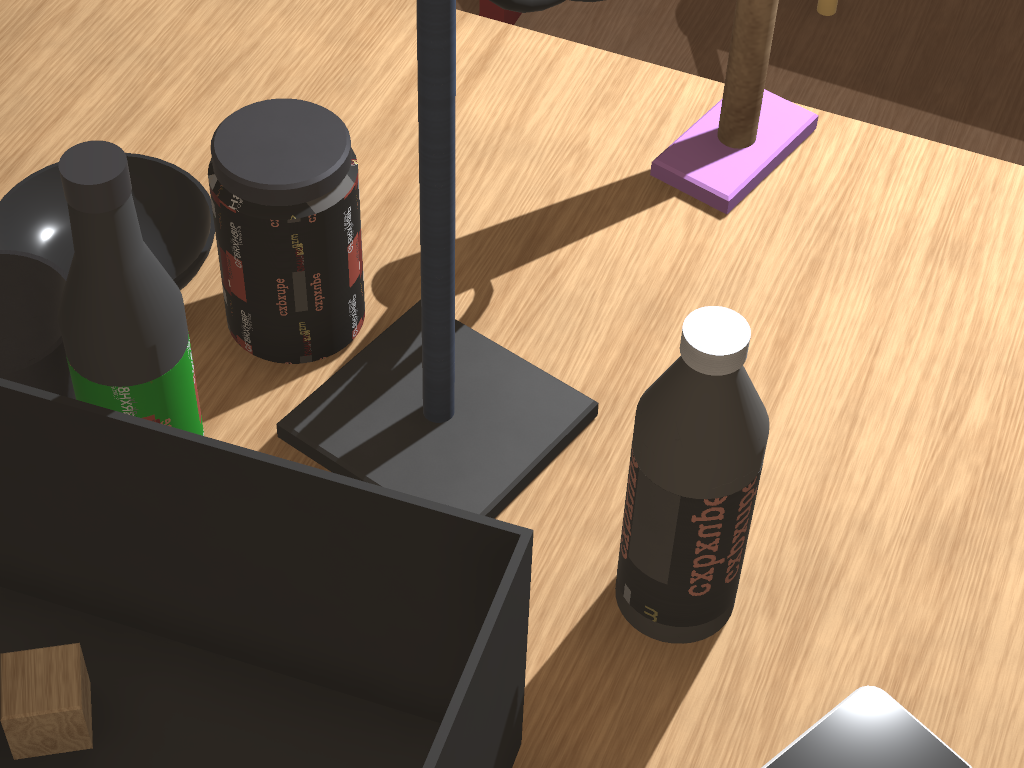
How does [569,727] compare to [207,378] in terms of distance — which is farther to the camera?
[207,378]

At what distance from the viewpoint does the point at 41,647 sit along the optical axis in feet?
2.971

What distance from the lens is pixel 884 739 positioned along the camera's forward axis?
0.877 m

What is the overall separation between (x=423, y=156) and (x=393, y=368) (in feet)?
0.636

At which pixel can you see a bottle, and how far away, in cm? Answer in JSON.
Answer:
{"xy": [692, 484], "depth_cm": 82.6}

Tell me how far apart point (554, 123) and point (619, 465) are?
291 millimetres

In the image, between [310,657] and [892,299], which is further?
[892,299]

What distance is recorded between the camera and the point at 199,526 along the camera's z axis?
32.56 inches

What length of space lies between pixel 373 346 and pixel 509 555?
0.966ft

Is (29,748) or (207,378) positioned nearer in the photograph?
(29,748)

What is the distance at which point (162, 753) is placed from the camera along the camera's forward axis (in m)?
0.867

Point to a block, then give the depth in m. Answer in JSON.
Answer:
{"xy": [45, 701], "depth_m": 0.841}

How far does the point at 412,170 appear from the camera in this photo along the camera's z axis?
3.793 feet

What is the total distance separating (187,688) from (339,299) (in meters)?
0.239

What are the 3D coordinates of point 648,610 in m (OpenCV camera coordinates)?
(0.068, 0.113, 0.907)

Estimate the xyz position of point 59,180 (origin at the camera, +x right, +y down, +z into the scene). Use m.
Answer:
(-0.274, -0.123, 1.100)

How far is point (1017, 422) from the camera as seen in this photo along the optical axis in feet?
3.367

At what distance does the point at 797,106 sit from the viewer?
118.5 cm

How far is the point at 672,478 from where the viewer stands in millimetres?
827
